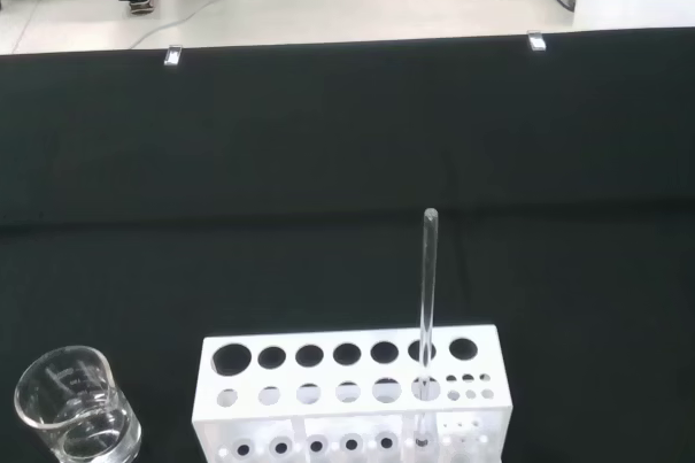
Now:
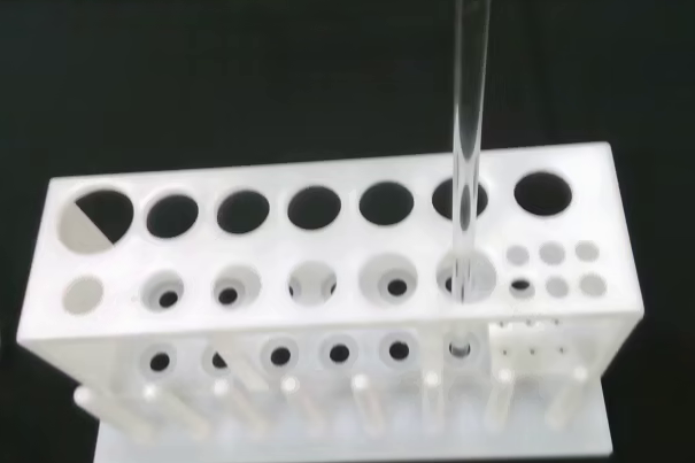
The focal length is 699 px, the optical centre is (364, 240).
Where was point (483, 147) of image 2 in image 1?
[433, 325]
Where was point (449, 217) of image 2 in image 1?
[417, 359]
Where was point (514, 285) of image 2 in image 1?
[449, 394]
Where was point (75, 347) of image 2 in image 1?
[217, 428]
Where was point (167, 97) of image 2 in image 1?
[241, 291]
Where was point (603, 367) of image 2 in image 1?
[500, 448]
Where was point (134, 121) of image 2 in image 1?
[221, 305]
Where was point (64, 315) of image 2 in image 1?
[218, 407]
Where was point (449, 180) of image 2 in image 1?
[417, 341]
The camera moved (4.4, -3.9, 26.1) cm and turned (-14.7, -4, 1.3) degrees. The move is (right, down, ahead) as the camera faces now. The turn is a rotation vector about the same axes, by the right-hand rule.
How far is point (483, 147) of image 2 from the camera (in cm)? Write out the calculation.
In image 1: (433, 325)
Lens distortion: small
Corrected for the turn = (433, 325) rotated by (14.7, 4, -1.3) degrees = (483, 142)
Shift in y = 142 − 147 = -5 px, too small to triangulate
Depth by eye ≈ 38.5 cm
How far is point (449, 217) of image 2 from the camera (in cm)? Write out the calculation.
In image 1: (417, 359)
Lens distortion: small
Corrected for the turn = (417, 359) rotated by (14.7, 4, -1.3) degrees = (467, 177)
Shift in y = 177 − 217 = -40 px
Pixels from centre = 177 − 240 = -63 px
Depth = (focal length × move down − pixels from centre × move ahead) ÷ shift = (699 × (-3.9) − (-63) × 26.1) ÷ (-40) = (-2726.1 − (-1644.3)) ÷ (-40) = -1081.8 ÷ (-40) = 27.0 cm
